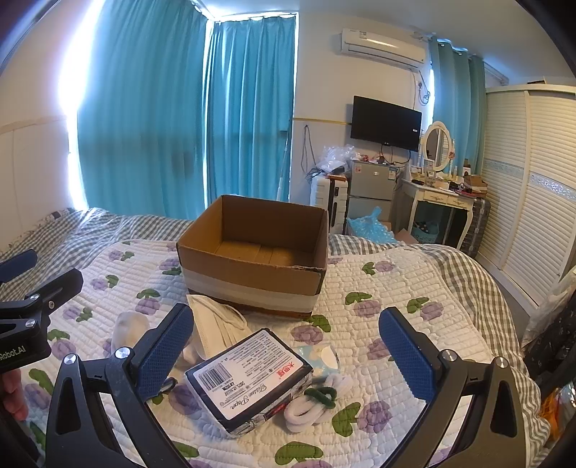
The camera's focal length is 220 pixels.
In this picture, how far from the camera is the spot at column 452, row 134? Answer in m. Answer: 1.62 meters
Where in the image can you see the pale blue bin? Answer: not found
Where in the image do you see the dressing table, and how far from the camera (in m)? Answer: column 442, row 201, 1.61 meters
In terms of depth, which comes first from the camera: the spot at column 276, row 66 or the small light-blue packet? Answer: the small light-blue packet
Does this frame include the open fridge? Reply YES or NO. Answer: NO
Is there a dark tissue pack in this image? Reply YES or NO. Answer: YES
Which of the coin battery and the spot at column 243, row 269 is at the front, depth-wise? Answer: no coin battery in this image
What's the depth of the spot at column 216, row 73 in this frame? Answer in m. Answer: 1.72 meters
